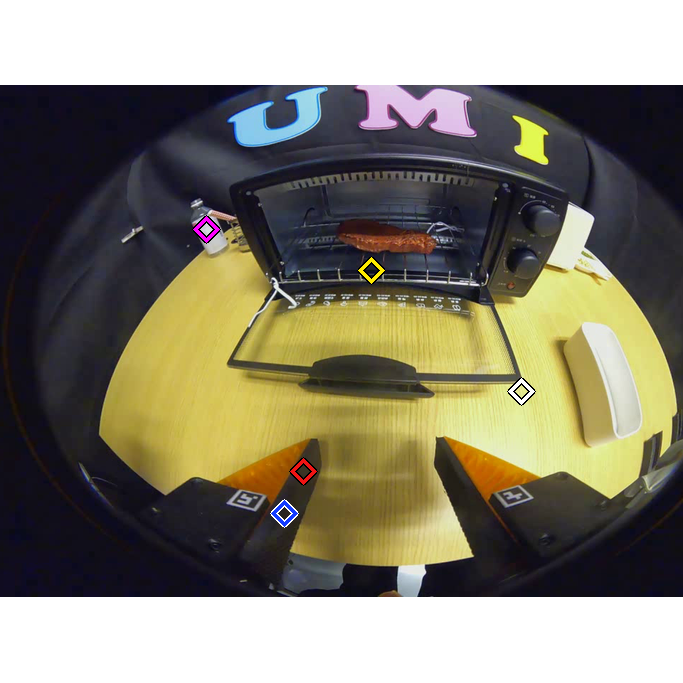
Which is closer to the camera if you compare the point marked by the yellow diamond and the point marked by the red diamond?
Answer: The point marked by the red diamond
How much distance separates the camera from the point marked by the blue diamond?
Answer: About 0.066 m
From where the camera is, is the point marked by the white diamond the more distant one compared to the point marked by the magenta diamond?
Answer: No
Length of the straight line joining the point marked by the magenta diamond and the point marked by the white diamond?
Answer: About 0.635 m
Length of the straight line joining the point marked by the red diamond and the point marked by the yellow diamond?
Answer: About 0.243 m
